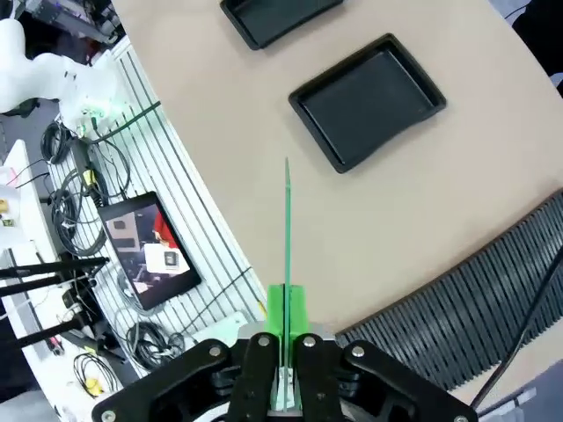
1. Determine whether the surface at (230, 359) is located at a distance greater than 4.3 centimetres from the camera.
yes
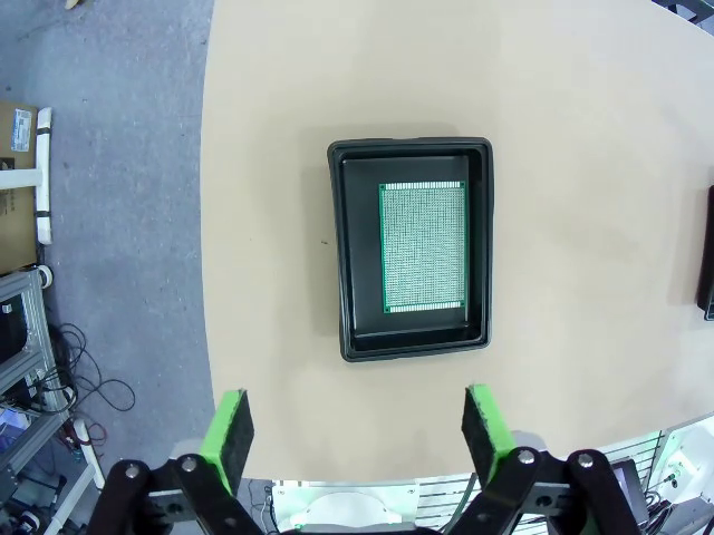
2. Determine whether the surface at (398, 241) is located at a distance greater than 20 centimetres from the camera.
yes
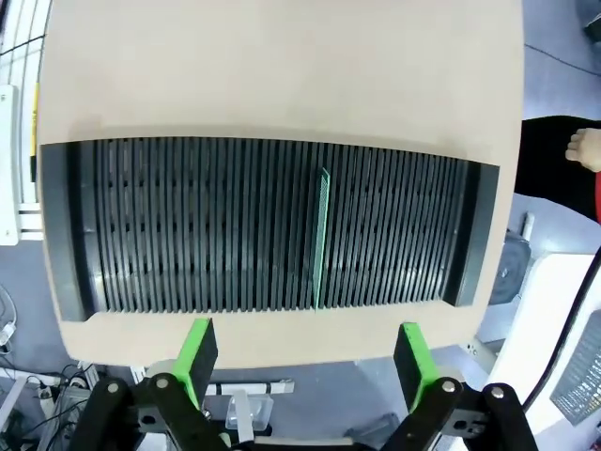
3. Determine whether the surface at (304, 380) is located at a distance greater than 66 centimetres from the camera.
yes
